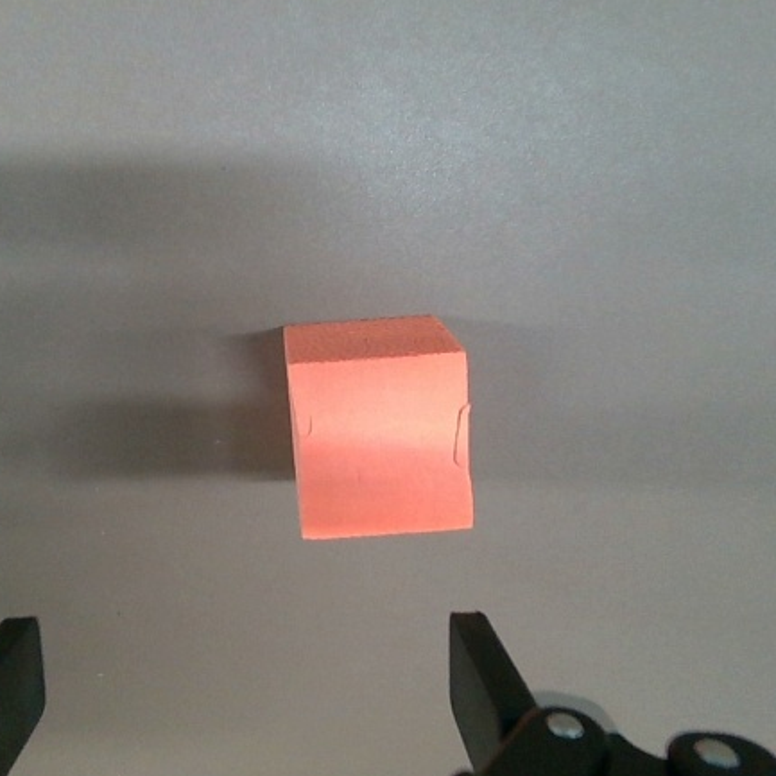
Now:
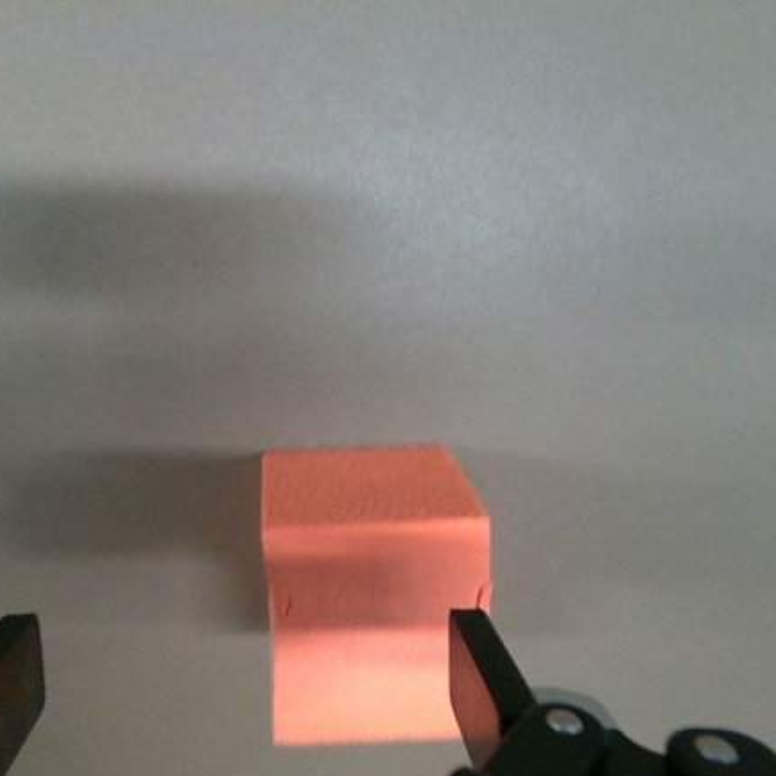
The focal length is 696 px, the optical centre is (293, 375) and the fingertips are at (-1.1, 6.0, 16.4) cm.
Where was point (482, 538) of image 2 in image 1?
[461, 367]
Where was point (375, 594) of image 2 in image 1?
[380, 416]
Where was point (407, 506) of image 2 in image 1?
[402, 348]
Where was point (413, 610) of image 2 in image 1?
[410, 428]
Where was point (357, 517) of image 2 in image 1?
[362, 356]
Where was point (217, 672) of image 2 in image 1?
[252, 514]
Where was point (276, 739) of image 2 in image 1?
[305, 536]
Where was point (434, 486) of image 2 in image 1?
[424, 337]
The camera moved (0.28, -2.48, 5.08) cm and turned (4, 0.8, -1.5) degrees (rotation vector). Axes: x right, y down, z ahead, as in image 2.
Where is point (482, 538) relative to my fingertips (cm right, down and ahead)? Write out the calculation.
Match in image 1: (461, 367)
Lens distortion: small
Corrected for the turn = (461, 367) rotated by (-4, -0.8, 1.5) degrees = (451, 420)
Parallax in y = 420 − 538 = -118 px
Pixels from centre = 420 − 375 = 45 px
Depth = (focal length × move down − pixels from centre × move ahead) ÷ parallax = (696 × (-2.48) − 45 × 5.08) ÷ (-118) = (-1726.08 − 228.6) ÷ (-118) = -1954.68 ÷ (-118) = 16.6 cm
Right of the camera = (x − centre x) × depth ÷ focal length = (482 − 293) × 16.6 ÷ 696 = 4.5 cm
Down from the camera = (y − centre y) × depth ÷ focal length = (538 − 375) × 16.6 ÷ 696 = 3.9 cm
Offset = (right, down, depth) − fingertips = (4.5, 3.9, 16.6) − (-1.1, 6.0, 16.4) = (5.6, -2.1, 0.2) cm
Is that point where the fingertips would close? no
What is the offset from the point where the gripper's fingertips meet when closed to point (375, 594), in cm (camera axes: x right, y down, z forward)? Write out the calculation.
Match in image 1: (380, 416)
Lens distortion: small
Corrected for the turn = (380, 416) rotated by (-4, -0.8, 1.5) degrees = (369, 467)
Parallax in y = 467 − 594 = -127 px
Pixels from centre = 467 − 375 = 92 px
Depth = (focal length × move down − pixels from centre × move ahead) ÷ parallax = (696 × (-2.48) − 92 × 5.08) ÷ (-127) = (-1726.08 − 467.36) ÷ (-127) = -2193.44 ÷ (-127) = 17.3 cm
Right of the camera = (x − centre x) × depth ÷ focal length = (375 − 293) × 17.3 ÷ 696 = 2.0 cm
Down from the camera = (y − centre y) × depth ÷ focal length = (594 − 375) × 17.3 ÷ 696 = 5.4 cm
Offset = (right, down, depth) − fingertips = (2.0, 5.4, 17.3) − (-1.1, 6.0, 16.4) = (3.1, -0.6, 0.9) cm
Is that point where the fingertips would close? maybe
